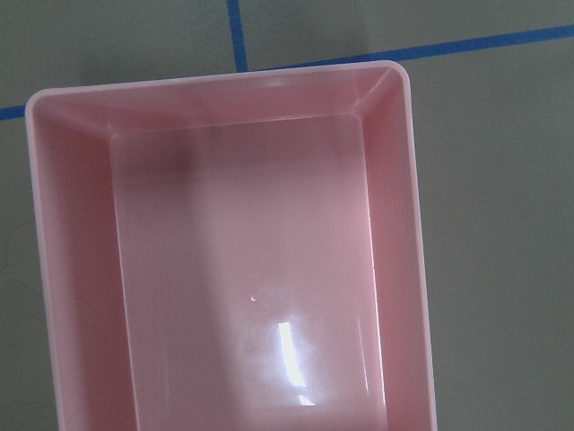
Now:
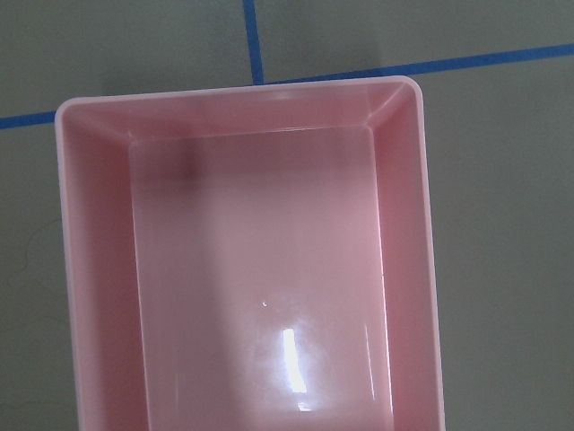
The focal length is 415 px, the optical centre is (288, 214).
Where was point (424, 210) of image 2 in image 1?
[414, 200]
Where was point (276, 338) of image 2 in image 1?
[265, 334]
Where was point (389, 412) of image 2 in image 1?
[382, 407]
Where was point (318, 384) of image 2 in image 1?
[310, 380]
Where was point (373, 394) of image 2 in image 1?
[366, 389]
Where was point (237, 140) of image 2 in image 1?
[221, 131]
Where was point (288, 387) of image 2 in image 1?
[279, 383]
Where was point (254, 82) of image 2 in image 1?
[237, 69]
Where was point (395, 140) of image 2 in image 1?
[384, 128]
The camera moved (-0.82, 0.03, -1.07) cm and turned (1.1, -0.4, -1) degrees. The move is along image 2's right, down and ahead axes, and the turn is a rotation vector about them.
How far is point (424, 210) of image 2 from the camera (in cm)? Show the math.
In image 1: (414, 200)
Lens distortion: small
Corrected for the turn = (414, 200) rotated by (-1.1, 0.4, 1) degrees = (417, 210)
Parallax in x = 417 - 424 = -7 px, too small to triangulate
Depth by eye: about 28.1 cm
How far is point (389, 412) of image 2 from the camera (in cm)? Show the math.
In image 1: (382, 407)
Lens distortion: small
Corrected for the turn = (382, 407) rotated by (-1.1, 0.4, 1) degrees = (382, 419)
Parallax in x = 382 - 389 = -7 px, too small to triangulate
Depth by eye: about 38.1 cm
